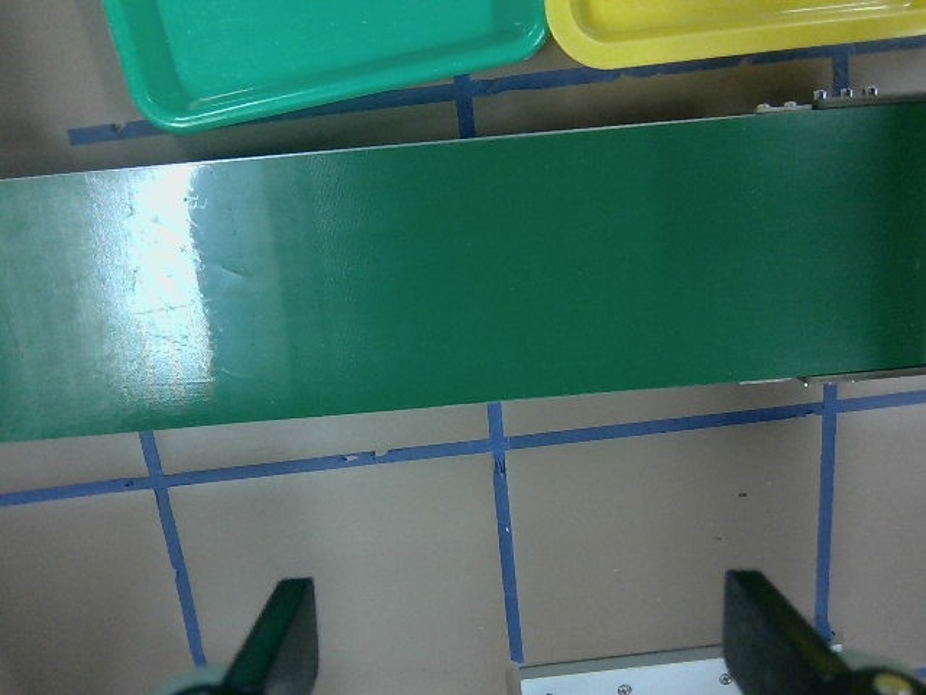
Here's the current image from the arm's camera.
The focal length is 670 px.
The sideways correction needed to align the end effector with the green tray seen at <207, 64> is seventeen centimetres to the left.
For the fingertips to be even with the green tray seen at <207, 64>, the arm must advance twenty-seven centimetres.
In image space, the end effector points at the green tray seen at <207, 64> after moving up.
